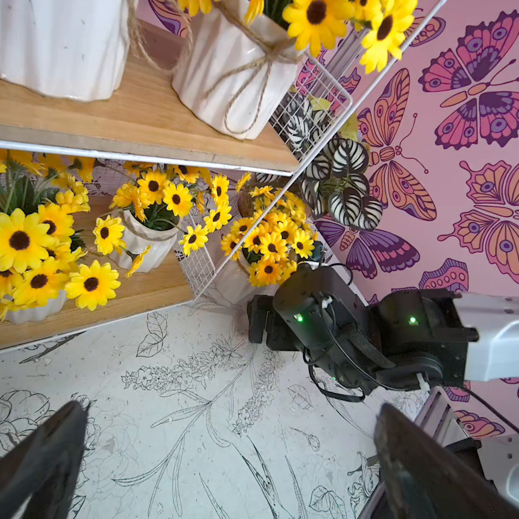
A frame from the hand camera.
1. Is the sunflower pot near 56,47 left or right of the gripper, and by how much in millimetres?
85 millimetres to the left
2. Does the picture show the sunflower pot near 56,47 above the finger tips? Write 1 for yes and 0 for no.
1
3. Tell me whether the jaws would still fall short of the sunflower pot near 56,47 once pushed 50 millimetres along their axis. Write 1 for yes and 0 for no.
1
